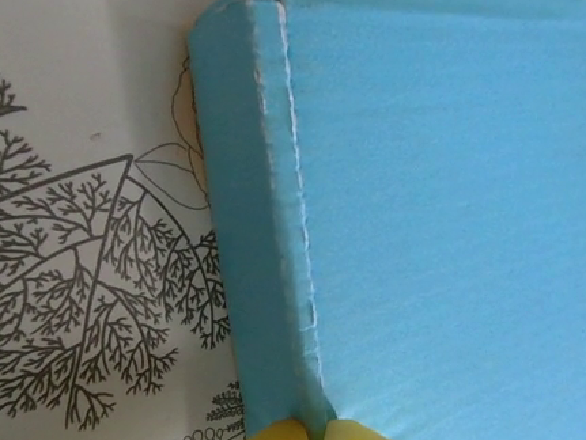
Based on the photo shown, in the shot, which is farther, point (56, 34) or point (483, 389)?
point (483, 389)

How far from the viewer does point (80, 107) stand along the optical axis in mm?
89

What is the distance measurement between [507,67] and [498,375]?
0.067 metres

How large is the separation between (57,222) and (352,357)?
55 millimetres

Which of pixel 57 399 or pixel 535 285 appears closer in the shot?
pixel 57 399

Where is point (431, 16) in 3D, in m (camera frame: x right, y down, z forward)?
(0.026, -0.038, 0.101)

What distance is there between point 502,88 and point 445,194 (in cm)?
2.8

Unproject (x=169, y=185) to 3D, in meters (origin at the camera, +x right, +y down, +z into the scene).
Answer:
(-0.023, -0.006, 0.098)

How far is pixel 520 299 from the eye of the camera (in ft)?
0.382

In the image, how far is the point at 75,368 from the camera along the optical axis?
3.55 inches

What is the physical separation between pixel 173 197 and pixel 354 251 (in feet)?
0.114

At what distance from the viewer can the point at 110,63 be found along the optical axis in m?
0.091

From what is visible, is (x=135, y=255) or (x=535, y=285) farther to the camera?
(x=535, y=285)

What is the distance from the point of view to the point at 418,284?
101 millimetres

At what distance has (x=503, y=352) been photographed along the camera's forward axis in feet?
0.374

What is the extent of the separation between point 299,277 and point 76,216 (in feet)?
0.126

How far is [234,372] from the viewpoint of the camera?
0.356 ft

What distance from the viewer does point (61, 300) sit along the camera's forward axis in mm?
88

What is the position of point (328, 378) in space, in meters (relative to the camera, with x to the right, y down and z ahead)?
(0.006, 0.028, 0.090)

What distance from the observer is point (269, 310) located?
0.091 meters

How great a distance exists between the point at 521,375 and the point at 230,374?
0.066 metres
